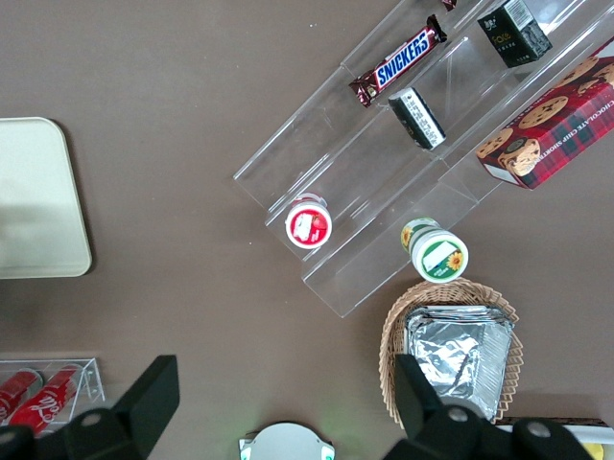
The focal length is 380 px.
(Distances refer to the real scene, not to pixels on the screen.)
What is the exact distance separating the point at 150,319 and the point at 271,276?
22.7 centimetres

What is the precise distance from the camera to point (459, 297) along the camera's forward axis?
0.631 m

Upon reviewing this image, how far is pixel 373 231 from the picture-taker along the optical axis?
0.583m

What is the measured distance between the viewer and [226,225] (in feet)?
2.005

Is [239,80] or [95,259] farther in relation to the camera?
[95,259]

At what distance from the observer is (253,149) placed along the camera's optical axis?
0.580 meters

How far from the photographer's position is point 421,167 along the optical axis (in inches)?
22.90

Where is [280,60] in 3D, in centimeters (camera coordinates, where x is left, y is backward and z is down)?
(4.6, -54.5, -23.8)

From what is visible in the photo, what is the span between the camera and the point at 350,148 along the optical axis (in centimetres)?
57.6

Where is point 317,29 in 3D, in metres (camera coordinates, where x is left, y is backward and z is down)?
(-0.006, -0.536, -0.278)

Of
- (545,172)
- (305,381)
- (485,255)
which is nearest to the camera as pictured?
(545,172)

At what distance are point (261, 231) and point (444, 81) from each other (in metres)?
0.353

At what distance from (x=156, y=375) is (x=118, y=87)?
54.6 centimetres

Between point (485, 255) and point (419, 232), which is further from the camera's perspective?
point (485, 255)

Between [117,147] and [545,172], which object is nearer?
[545,172]

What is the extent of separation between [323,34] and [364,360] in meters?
0.535

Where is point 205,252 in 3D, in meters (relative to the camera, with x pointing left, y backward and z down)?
(0.176, -0.624, 0.042)

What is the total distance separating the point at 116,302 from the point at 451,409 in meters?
0.665

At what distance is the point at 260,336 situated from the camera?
66.8 cm

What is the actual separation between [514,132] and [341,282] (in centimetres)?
29.0

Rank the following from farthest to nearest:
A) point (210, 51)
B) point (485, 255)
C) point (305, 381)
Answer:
1. point (305, 381)
2. point (485, 255)
3. point (210, 51)

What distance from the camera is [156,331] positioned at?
0.666 meters

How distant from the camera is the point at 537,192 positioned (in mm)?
595
